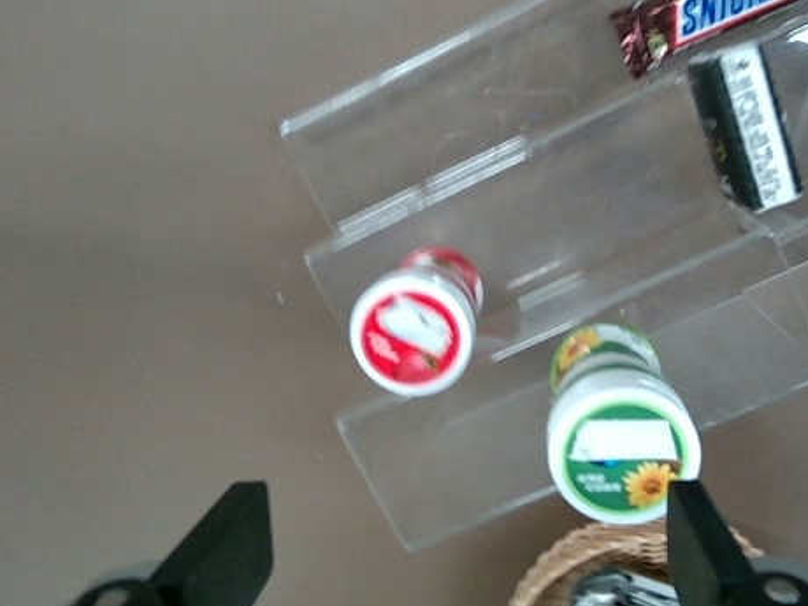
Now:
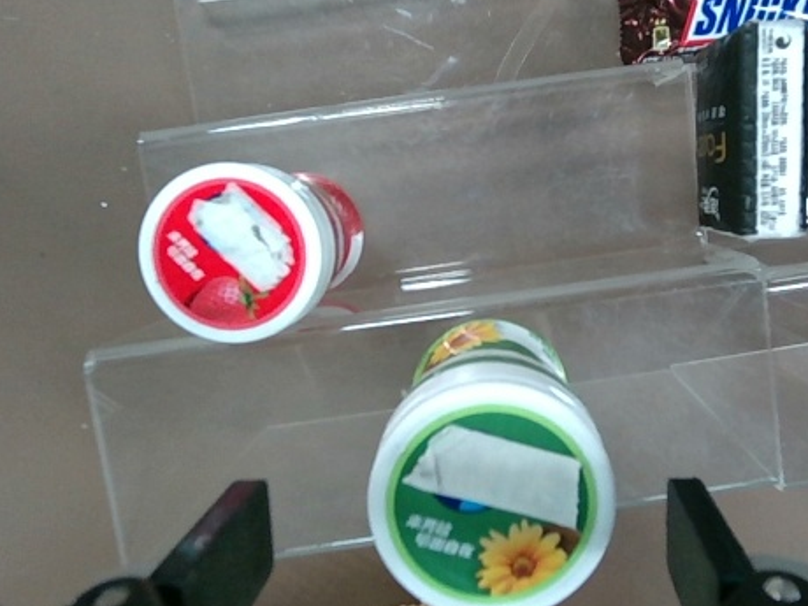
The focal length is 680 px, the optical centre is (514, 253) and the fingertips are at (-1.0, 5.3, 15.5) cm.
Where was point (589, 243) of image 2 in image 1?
[647, 233]
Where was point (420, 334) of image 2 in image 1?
[546, 348]
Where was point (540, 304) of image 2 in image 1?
[621, 303]
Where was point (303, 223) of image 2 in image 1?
[450, 306]
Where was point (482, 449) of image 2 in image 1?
[608, 429]
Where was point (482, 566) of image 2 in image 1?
[628, 493]
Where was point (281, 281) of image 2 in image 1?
[448, 348]
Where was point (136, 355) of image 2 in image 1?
[369, 414]
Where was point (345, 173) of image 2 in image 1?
[452, 236]
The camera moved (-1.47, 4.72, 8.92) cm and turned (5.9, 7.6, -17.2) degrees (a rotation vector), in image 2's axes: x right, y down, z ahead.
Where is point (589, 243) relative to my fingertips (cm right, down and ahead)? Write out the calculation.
In image 1: (647, 233)
Lens distortion: small
Without the rotation = (647, 233) rotated by (-5.9, -7.6, 17.2) degrees = (546, 328)
Shift in y = 328 - 243 = 85 px
Pixels from centre = 328 - 253 = 75 px
Depth = (focal length × move down - pixels from centre × move ahead) / shift = (680 × 4.72 - 75 × 8.92) / 85 = (3209.6 - 669) / 85 = 2540.6 / 85 = 29.9 cm
Right of the camera = (x - centre x) × depth / focal length = (589 - 514) × 29.9 / 680 = 3.3 cm
Down from the camera = (y - centre y) × depth / focal length = (243 - 253) × 29.9 / 680 = -0.4 cm
Offset = (right, down, depth) - fingertips = (3.3, -0.4, 29.9) - (-1.0, 5.3, 15.5) = (4.3, -5.7, 14.4) cm
Between the fingers? no
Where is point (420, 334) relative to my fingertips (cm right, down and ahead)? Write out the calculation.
In image 1: (546, 348)
Lens distortion: small
Without the rotation = (546, 348) rotated by (-5.9, -7.6, 17.2) degrees = (416, 412)
Shift in y = 412 - 334 = 78 px
Pixels from centre = 412 - 253 = 159 px
Depth = (focal length × move down - pixels from centre × move ahead) / shift = (680 × 4.72 - 159 × 8.92) / 78 = (3209.6 - 1418.28) / 78 = 1791.32 / 78 = 23.0 cm
Right of the camera = (x - centre x) × depth / focal length = (420 - 514) × 23.0 / 680 = -3.2 cm
Down from the camera = (y - centre y) × depth / focal length = (334 - 253) × 23.0 / 680 = 2.7 cm
Offset = (right, down, depth) - fingertips = (-3.2, 2.7, 23.0) - (-1.0, 5.3, 15.5) = (-2.2, -2.6, 7.5) cm
Between the fingers? no
